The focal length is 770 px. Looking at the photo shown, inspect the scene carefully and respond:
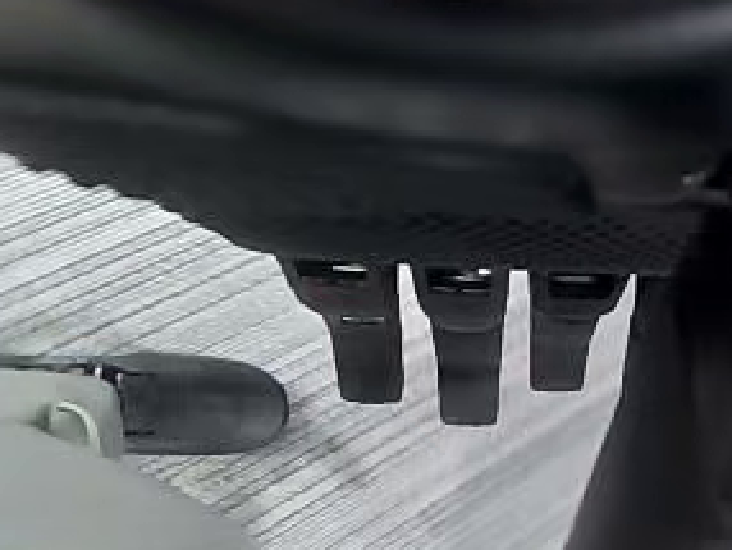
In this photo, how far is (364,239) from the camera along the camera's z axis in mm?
88

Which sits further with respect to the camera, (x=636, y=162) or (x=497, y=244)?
(x=497, y=244)

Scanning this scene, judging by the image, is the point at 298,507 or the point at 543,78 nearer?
the point at 543,78

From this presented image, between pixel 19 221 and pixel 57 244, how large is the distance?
2.6 cm

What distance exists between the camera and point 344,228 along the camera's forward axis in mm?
85

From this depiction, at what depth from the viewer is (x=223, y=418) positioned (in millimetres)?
557

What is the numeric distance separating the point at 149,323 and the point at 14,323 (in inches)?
3.26

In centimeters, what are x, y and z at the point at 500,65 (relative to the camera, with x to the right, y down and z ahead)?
(0.9, -1.4, 5.4)

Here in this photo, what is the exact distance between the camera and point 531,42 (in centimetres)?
5.2

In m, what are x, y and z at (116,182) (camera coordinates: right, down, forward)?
(-0.023, -0.008, 0.085)

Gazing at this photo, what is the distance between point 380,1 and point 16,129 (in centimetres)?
3.5

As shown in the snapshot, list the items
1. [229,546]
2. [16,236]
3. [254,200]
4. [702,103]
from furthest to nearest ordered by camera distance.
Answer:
[16,236]
[229,546]
[254,200]
[702,103]

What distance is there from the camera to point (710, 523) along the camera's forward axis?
0.179ft

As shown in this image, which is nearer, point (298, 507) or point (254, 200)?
point (254, 200)

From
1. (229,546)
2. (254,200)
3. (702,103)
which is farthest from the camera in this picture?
(229,546)

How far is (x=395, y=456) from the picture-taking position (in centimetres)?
65.5

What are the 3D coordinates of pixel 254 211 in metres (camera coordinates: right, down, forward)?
(-0.010, -0.006, 0.084)

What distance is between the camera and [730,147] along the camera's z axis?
5.4cm

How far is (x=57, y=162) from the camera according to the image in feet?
0.266

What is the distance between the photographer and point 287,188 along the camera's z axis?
0.246 ft

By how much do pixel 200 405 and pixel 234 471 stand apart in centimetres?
10.5

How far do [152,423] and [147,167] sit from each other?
1.578 feet

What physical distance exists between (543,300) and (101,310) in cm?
54.6
